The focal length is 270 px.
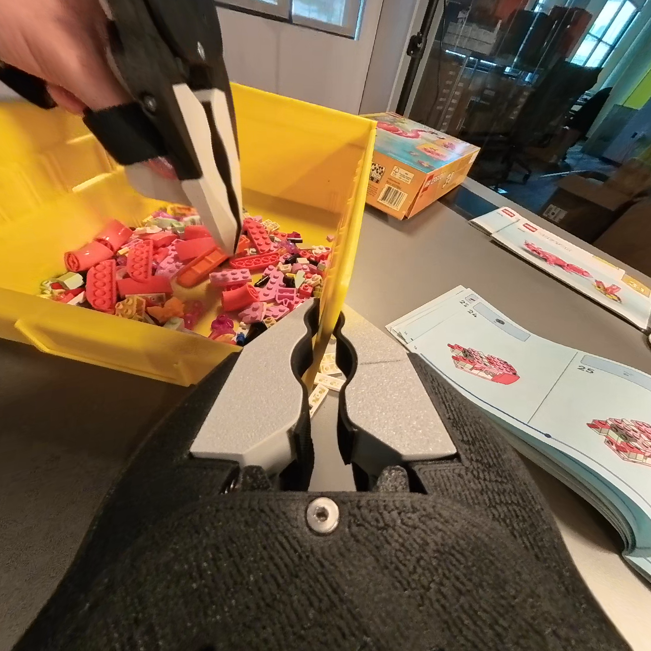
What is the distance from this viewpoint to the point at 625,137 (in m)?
3.554

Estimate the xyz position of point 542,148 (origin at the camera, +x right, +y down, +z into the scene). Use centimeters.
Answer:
(255.4, -208.8, 321.2)

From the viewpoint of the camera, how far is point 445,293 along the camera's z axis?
285 millimetres

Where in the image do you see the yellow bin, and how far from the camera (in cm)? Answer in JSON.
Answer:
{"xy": [347, 246], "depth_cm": 12.0}

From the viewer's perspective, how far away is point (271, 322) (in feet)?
0.657

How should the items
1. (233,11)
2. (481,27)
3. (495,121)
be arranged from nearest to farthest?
1. (233,11)
2. (481,27)
3. (495,121)

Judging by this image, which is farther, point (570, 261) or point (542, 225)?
point (542, 225)

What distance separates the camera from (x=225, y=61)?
2.190 meters

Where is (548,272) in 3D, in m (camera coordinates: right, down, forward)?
(0.284, -0.068, 0.348)

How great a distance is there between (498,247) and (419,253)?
13.9cm

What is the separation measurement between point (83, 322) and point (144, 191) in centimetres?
9.6

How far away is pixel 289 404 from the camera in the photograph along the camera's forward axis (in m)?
0.077

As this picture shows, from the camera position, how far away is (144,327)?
0.434ft

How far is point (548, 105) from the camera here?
2752mm

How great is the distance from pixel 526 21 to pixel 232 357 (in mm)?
4662

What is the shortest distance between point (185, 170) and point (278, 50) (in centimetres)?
316.2

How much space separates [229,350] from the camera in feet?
0.428

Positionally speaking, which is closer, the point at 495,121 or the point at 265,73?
the point at 265,73
